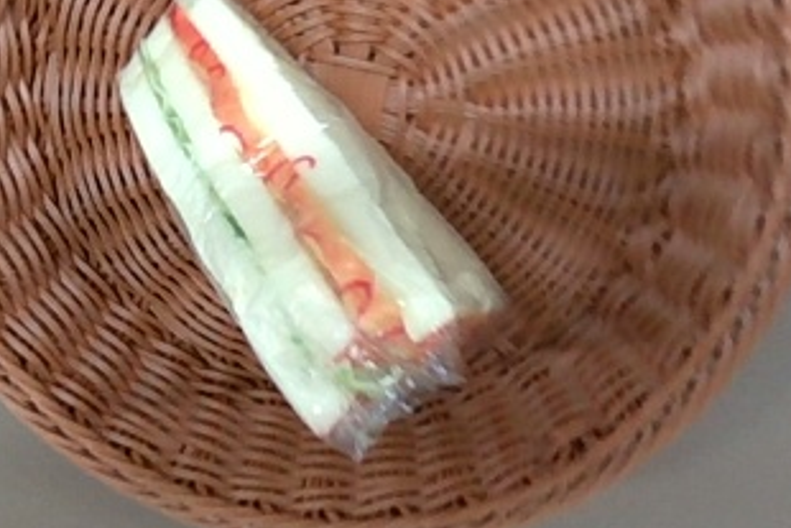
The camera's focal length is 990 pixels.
[request] What is the position of the sandwich expressed in the camera frame? Axes: x right, y down, z forward. Answer in centimetres.
[reply] -2.7, -1.3, 25.8
